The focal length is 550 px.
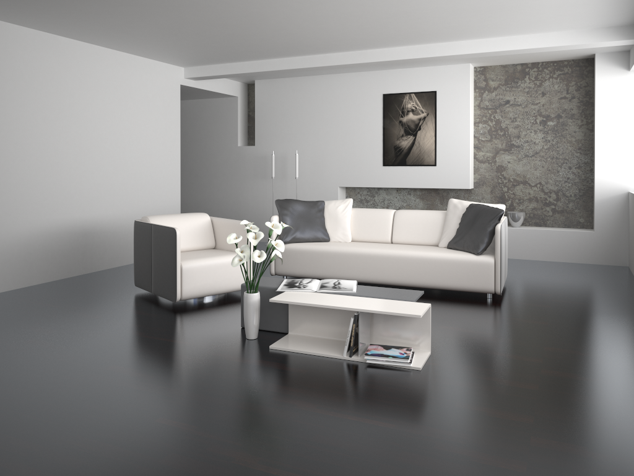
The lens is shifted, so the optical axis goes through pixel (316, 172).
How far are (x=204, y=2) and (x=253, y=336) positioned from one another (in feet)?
8.72

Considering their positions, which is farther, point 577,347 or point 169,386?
point 577,347

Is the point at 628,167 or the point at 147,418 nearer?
the point at 147,418

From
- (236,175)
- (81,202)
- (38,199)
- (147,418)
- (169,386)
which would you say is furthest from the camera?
(236,175)

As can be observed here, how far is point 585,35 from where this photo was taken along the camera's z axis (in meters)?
5.32

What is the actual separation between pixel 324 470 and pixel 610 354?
2199 mm

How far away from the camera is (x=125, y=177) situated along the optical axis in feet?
21.1

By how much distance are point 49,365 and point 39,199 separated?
264 centimetres

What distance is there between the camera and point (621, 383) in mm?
2907

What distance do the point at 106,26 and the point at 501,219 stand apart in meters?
4.19

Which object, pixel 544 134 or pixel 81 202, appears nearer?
pixel 81 202

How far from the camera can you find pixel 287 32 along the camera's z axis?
5.46m

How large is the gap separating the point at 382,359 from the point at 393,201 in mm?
4750

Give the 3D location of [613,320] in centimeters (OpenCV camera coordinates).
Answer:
(224, 111, 412)

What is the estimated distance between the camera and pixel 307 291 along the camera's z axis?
12.0 ft

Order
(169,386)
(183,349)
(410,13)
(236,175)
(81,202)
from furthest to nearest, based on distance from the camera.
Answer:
(236,175) → (81,202) → (410,13) → (183,349) → (169,386)

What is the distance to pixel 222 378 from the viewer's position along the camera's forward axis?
2.98 metres

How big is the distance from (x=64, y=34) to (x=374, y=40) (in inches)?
126

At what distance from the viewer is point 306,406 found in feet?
8.62

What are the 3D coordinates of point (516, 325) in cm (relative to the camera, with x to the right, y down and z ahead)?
(146, 112, 398)

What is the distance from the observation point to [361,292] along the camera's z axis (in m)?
3.64

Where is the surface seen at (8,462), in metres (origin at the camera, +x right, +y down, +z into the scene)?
(-1.21, 1.13, 2.14)

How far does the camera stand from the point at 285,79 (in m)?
8.23
